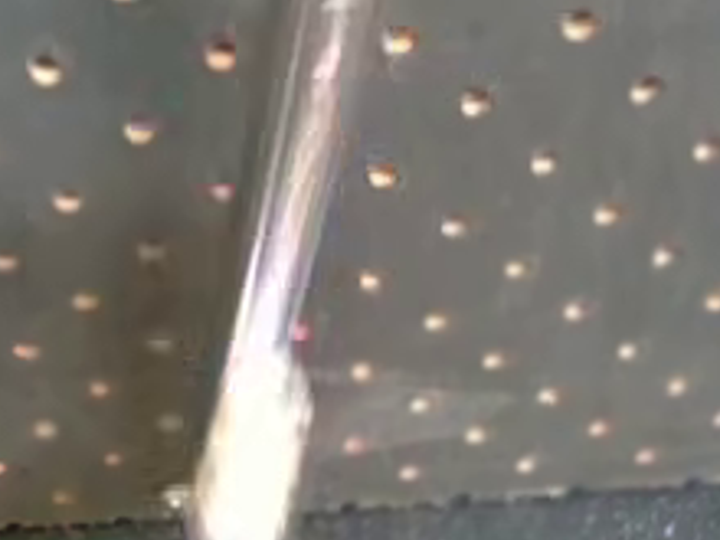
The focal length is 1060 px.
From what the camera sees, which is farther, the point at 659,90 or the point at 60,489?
the point at 60,489

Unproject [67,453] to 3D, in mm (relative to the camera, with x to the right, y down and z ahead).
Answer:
(-63, 40, 223)

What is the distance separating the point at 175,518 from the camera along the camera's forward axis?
250 millimetres

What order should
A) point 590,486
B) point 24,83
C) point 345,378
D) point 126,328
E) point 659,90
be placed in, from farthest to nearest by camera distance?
point 590,486, point 345,378, point 126,328, point 659,90, point 24,83

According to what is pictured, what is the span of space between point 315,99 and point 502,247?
0.164 feet

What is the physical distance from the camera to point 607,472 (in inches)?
10.24

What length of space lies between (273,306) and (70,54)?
0.067 metres

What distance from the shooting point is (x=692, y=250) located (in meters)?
0.206

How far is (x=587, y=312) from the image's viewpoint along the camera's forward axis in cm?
21.4

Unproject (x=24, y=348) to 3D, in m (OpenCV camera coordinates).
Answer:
(-0.064, 0.015, 0.197)

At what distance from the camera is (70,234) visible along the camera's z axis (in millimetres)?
176

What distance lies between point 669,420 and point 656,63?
3.97 inches

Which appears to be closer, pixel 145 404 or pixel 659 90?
pixel 659 90

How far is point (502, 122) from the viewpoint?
0.175 metres

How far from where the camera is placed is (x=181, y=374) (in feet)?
0.684

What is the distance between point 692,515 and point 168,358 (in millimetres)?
132

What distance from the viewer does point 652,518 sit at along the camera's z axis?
0.871 feet

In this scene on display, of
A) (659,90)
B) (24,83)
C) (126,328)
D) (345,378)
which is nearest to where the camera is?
(24,83)

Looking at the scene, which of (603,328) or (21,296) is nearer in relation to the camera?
(21,296)

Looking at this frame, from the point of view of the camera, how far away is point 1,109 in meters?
0.154

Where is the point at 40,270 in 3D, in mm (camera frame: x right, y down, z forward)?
(-56, 0, 180)

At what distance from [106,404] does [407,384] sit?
0.061 metres
